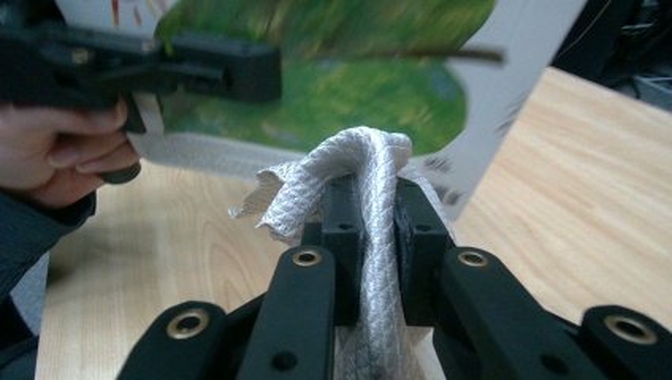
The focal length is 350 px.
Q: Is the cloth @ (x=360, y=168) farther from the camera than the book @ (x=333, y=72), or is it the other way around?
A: book
